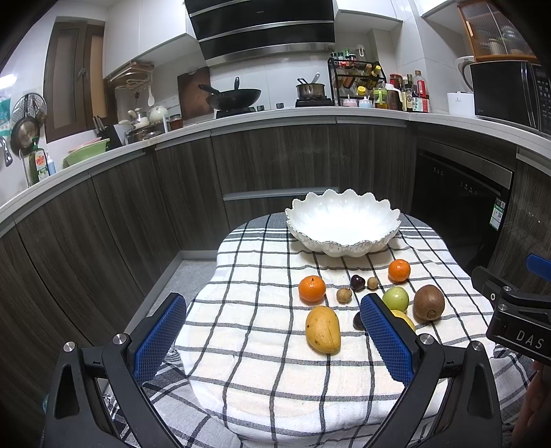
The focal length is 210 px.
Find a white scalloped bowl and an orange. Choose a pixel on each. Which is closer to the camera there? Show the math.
White scalloped bowl: pixel (345, 224), depth ~ 56.5 cm
Orange: pixel (310, 286), depth ~ 34.0 cm
Comparison: 34.0 < 56.5
Answer: orange
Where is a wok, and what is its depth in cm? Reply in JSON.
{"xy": [238, 98], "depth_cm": 98.4}
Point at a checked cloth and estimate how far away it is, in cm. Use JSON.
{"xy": [247, 382], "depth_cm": 23.0}
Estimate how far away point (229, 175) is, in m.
1.02
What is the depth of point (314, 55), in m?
1.06
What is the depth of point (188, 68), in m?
1.15
